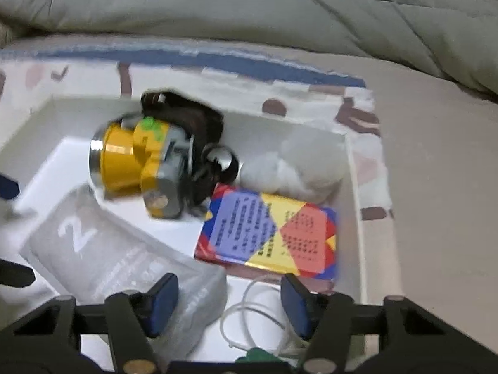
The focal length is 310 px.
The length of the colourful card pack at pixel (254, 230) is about 8.8 cm.
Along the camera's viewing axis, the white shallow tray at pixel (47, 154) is 25.5 cm out.
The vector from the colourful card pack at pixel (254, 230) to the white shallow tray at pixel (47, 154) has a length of 21.0 cm.
